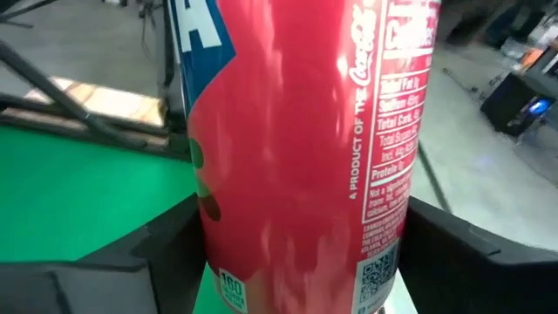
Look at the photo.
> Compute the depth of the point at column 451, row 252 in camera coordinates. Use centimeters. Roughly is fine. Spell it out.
seven centimetres
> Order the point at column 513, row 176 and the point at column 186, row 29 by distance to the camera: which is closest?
the point at column 186, row 29
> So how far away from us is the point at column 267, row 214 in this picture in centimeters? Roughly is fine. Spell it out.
seven centimetres
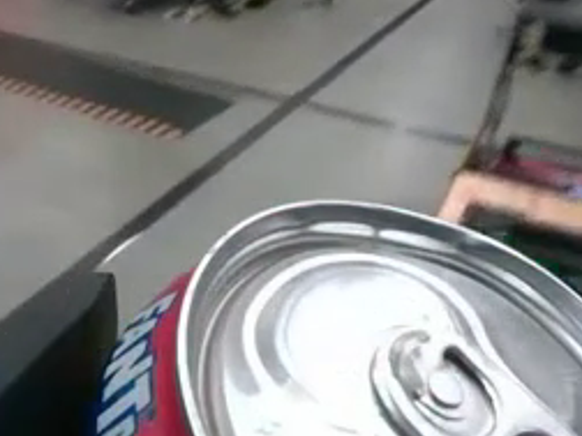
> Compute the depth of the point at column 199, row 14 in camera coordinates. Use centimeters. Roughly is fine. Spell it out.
four hundred five centimetres
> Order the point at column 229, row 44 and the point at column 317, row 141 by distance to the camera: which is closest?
the point at column 317, row 141
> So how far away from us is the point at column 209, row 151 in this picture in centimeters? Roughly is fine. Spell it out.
two hundred seventy-two centimetres
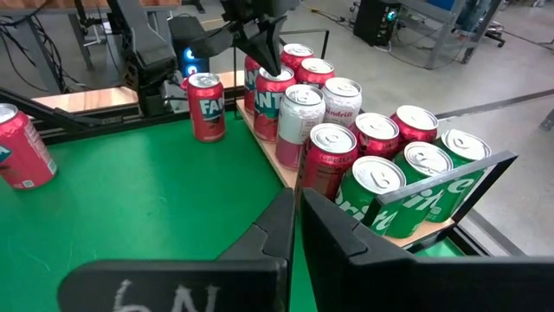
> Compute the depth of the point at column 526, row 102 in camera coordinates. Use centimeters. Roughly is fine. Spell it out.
two hundred fifty-four centimetres
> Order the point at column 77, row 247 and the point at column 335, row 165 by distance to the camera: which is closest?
the point at column 335, row 165
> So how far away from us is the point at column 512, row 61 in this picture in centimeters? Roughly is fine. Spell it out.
three hundred twenty-three centimetres
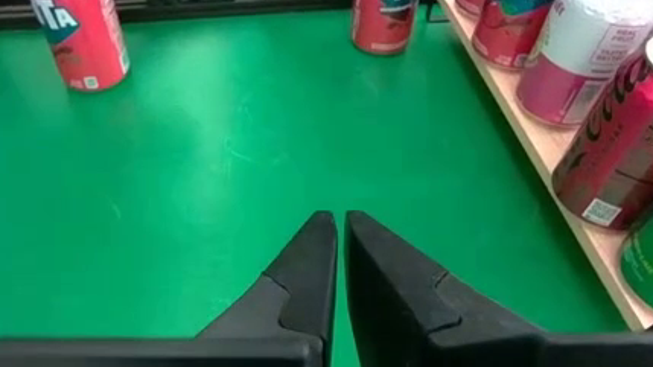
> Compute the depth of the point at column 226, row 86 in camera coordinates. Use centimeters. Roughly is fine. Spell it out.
forty-eight centimetres
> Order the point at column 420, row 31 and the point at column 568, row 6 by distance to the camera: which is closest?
the point at column 568, row 6
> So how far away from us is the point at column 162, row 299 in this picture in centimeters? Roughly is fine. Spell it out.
thirty-four centimetres
